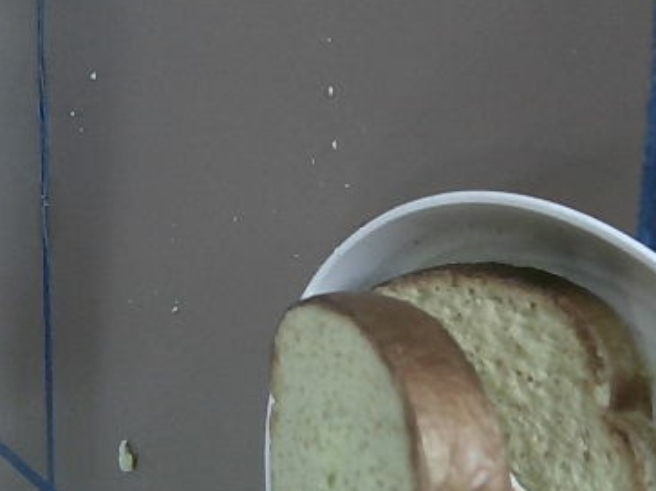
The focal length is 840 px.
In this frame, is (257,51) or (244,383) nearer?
(257,51)

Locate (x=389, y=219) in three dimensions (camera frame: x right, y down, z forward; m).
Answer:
(0.018, -0.007, 0.237)

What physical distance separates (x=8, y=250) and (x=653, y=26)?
18.81 inches

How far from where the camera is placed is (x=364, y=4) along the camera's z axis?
0.280 meters

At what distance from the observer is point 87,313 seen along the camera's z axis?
478mm

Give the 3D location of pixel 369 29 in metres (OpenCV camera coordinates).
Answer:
(0.014, -0.073, 0.280)

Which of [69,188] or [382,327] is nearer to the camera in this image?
[382,327]

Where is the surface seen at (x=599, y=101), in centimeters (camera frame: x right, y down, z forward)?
(7.0, -3.7, 21.3)

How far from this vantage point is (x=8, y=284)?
57.8 cm

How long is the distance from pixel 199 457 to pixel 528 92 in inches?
9.62

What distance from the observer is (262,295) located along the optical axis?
0.341 m

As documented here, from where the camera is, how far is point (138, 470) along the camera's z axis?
0.444 m

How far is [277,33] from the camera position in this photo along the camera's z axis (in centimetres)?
32.0

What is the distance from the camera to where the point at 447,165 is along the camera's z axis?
0.257m

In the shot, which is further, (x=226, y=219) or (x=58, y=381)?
(x=58, y=381)

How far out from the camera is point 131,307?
0.437 meters

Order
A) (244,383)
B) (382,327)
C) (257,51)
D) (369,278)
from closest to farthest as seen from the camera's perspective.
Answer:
(382,327)
(369,278)
(257,51)
(244,383)

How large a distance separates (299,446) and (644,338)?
0.088m

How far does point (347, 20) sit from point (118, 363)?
24.7cm

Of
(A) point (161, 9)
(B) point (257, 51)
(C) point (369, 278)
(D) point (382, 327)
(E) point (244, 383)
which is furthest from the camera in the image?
(A) point (161, 9)

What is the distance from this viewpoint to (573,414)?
19.7 cm

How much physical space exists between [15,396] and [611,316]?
1.577ft

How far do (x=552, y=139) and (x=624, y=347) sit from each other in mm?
61
